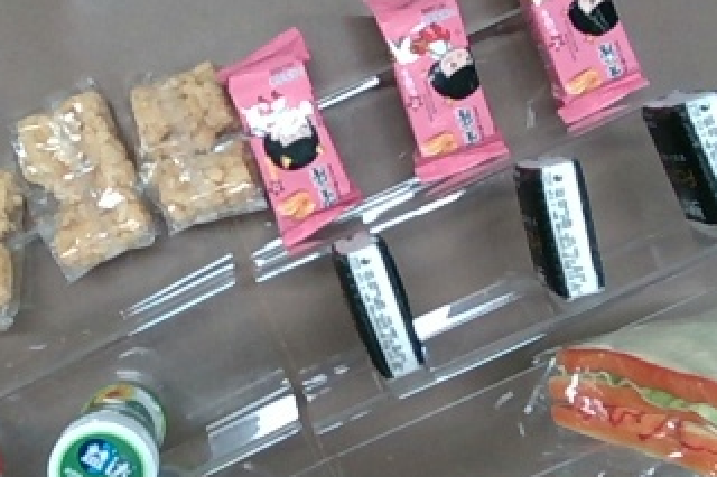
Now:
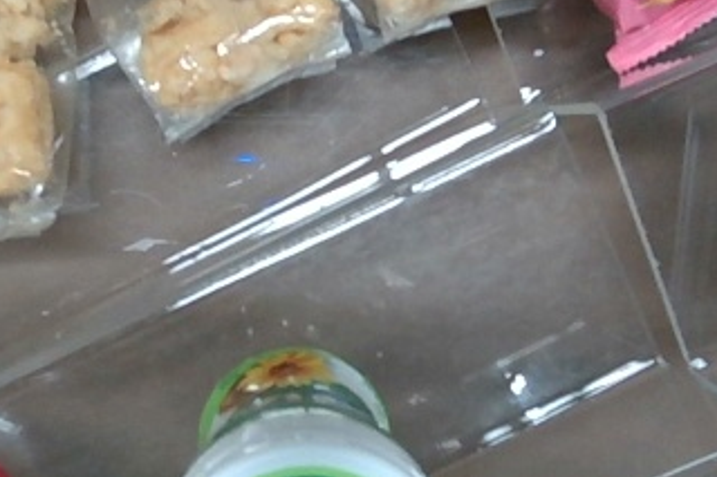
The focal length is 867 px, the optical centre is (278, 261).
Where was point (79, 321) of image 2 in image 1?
[28, 368]
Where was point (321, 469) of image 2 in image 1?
[104, 431]
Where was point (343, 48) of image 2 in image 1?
[152, 237]
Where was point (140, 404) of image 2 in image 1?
[61, 411]
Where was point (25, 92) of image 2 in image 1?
out of view
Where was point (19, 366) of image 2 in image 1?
out of view
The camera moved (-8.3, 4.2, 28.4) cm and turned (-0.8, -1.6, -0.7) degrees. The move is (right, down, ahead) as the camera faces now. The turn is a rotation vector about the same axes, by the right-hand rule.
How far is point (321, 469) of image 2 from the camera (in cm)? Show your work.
Same point in image 1: (104, 431)
Lens distortion: small
Without the rotation = (104, 431) rotated by (0.8, 1.6, 0.7) degrees = (128, 416)
Shift in x = 128 - 321 = -193 px
Pixels from centre = 128 - 278 = -150 px
Depth = (focal length * move right - pixels from centre * move ahead) / shift = (867 * (-8.3) - (-150) * 28.4) / (-193) = (-7196.1 - (-4260)) / (-193) = -2936.1 / (-193) = 15.2 cm
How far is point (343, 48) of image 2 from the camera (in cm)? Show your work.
Same point in image 1: (152, 237)
Lens distortion: small
Without the rotation = (152, 237) rotated by (0.8, 1.6, 0.7) degrees = (177, 224)
Shift in y = 224 - 48 = 176 px
Pixels from centre = 224 - 261 = -37 px
Depth = (focal length * move down - pixels from centre * move ahead) / shift = (867 * 4.2 - (-37) * 28.4) / 176 = (3641.4 - (-1050.8)) / 176 = 4692.2 / 176 = 26.7 cm
